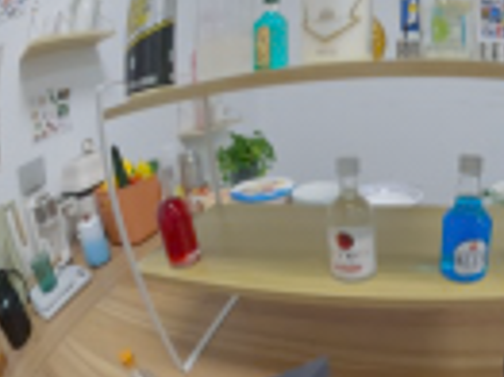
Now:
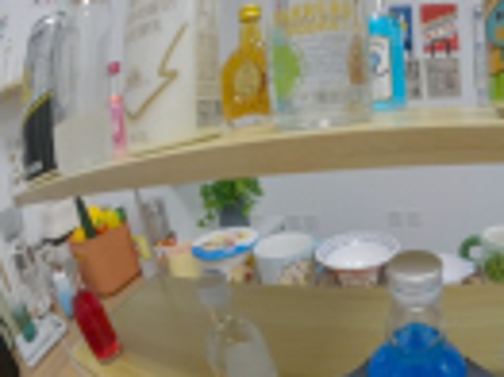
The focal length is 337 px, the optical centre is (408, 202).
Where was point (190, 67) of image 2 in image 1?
[366, 17]
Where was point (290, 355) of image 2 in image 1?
hidden
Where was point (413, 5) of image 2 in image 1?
out of view
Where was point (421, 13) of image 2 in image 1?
out of view
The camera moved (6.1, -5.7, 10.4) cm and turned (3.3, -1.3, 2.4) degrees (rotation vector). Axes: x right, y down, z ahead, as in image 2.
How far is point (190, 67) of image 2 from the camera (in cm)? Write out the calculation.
Same point in image 1: (366, 17)
Lens distortion: too large to triangulate
Depth ≈ 11.1 cm
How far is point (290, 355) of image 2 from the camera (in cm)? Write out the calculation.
Same point in image 1: hidden, so can't triangulate
Depth ≈ 23.0 cm
